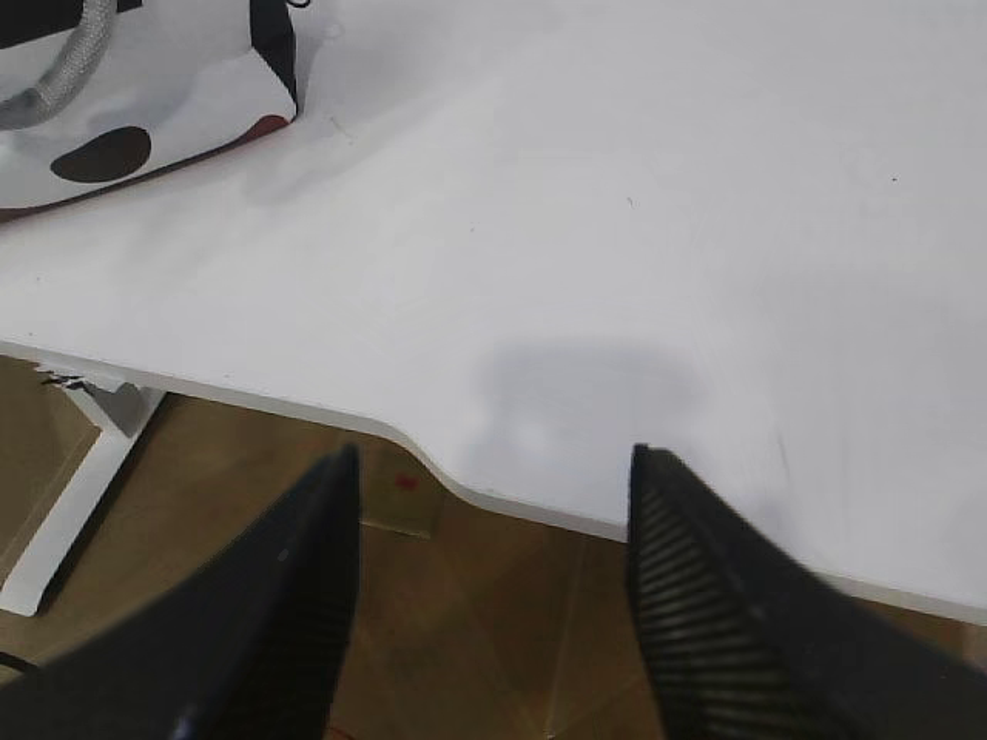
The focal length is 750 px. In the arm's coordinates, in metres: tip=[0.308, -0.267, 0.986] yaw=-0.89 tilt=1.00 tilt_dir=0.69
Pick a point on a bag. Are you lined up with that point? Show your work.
Bag: pixel (121, 88)
Going straight down, the gripper lands at: (497, 697)
Gap right in the image ≈ -0.198 m
Gap up in the image ≈ 0.302 m
Image right, in the arm's axes = (cos(yaw), sin(yaw)) = (cos(-0.89), sin(-0.89)) = (0.629, -0.777)
Image up, in the arm's axes = (-sin(yaw), cos(yaw)) = (0.777, 0.629)
Move = gap right * image right + gap up * image up = -0.198 * (0.629, -0.777) + 0.302 * (0.777, 0.629) = (0.110, 0.344) m
Target = tip + move = (0.308, -0.267) + (0.110, 0.344) = (0.418, 0.077) m
Length of the move = sqrt(0.110^2 + 0.344^2) = 0.361 m
Lined up (within 0.02 m)? 0.361 >= 0.02, so no
